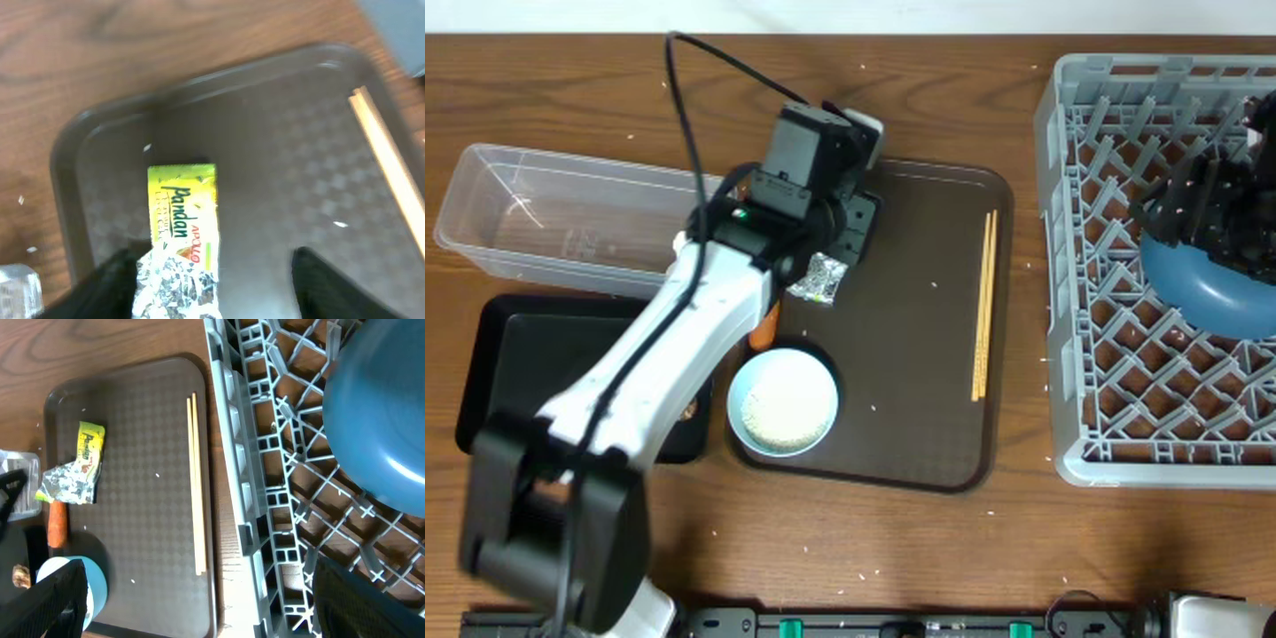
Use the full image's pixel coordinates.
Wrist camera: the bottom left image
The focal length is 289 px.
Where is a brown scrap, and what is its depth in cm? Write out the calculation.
Location: (20, 576)
Edges: (21, 564), (21, 587)
Apparent size = 587 - 564 = 23 px
Actual size ≈ 4.1 cm
Depth = focal length × actual size / apparent size = 289 × 4.1 / 23 = 51.5 cm
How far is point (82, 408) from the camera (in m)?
0.471
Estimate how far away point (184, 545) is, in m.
0.402
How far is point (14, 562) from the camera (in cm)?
54.8
